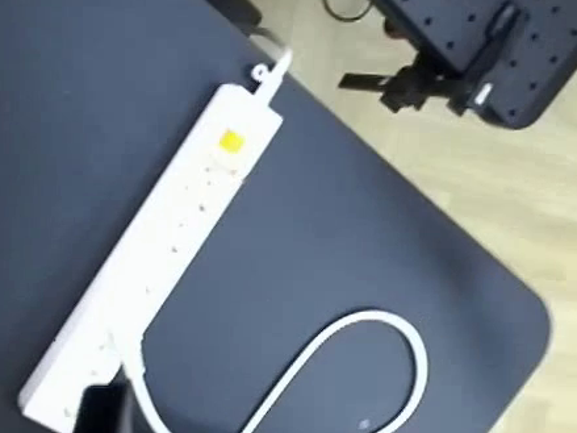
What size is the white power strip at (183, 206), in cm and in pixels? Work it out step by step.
True size ≈ 36.8 cm
Opposite edges: (42, 425), (281, 56)
Size in pixels = sqrt((281 - 42)^2 + (425 - 56)^2) = 440 px
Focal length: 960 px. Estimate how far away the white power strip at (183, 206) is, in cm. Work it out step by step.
Depth = focal length * true size / size in pixels = 960 * 36.8 / 440 = 80.3 cm
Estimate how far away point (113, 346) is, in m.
0.801
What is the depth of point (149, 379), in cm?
86.3
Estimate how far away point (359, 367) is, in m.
0.931
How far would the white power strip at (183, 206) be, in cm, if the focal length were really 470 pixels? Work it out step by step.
Depth = focal length * true size / size in pixels = 470 * 36.8 / 440 = 39.3 cm
